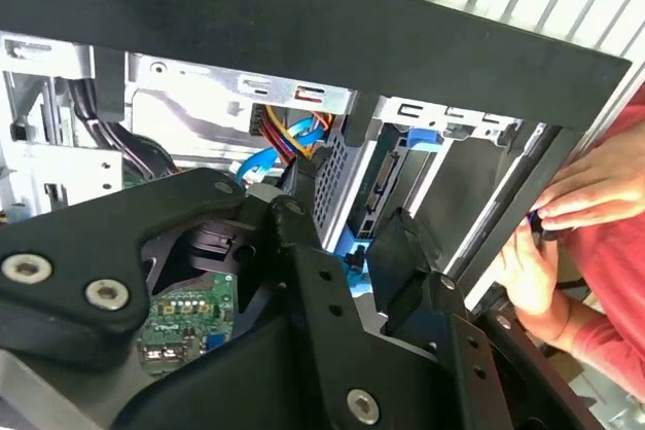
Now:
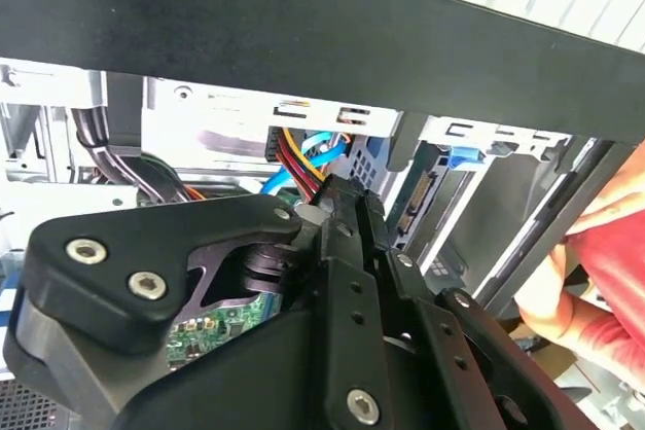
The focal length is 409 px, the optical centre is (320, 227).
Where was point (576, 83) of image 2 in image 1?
[515, 70]
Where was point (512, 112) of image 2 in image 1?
[457, 95]
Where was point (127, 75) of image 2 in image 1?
[110, 50]
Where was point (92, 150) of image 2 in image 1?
[86, 122]
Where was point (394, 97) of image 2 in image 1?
[343, 76]
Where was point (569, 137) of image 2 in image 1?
[519, 122]
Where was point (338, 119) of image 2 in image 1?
[297, 96]
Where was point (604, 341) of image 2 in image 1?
[597, 342]
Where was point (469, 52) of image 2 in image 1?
[409, 39]
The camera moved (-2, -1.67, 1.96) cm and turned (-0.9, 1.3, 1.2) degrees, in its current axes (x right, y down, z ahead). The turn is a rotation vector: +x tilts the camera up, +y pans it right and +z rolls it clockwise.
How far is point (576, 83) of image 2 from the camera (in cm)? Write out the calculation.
Same point in image 1: (515, 70)
Lens distortion: small
Corrected for the turn = (515, 70) rotated by (0.9, -1.3, -1.2) degrees = (502, 60)
Parallax in x = 502 - 576 = -74 px
Pixels from centre = 502 - 320 = 182 px
Depth = (focal length * move right - pixels from centre * move ahead) / parallax = (409 * (-2) - 182 * 1.96) / (-74) = (-818 - 356.72) / (-74) = -1174.72 / (-74) = 15.9 cm
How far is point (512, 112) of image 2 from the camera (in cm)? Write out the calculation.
Same point in image 1: (457, 95)
Lens distortion: small
Corrected for the turn = (457, 95) rotated by (0.9, -1.3, -1.2) degrees = (445, 86)
Parallax in x = 445 - 512 = -67 px
Pixels from centre = 445 - 320 = 125 px
Depth = (focal length * move right - pixels from centre * move ahead) / parallax = (409 * (-2) - 125 * 1.96) / (-67) = (-818 - 245) / (-67) = -1063 / (-67) = 15.9 cm
